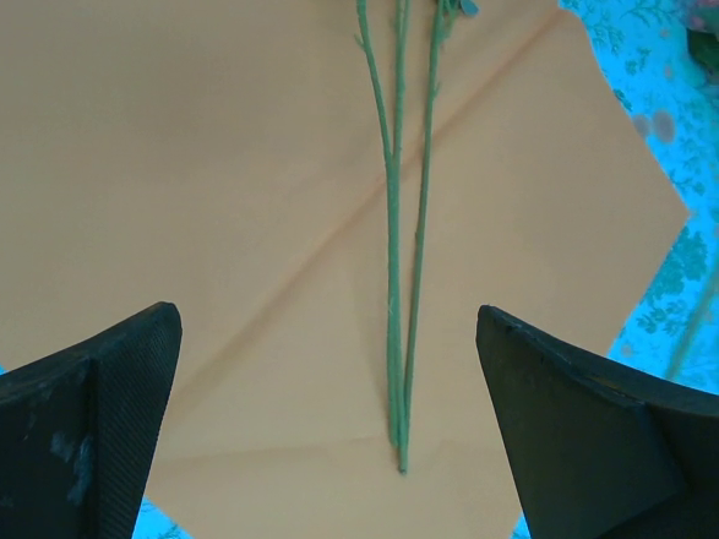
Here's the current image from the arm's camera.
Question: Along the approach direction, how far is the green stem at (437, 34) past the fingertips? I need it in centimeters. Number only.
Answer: 32.4

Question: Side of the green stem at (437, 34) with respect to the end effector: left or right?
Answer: right

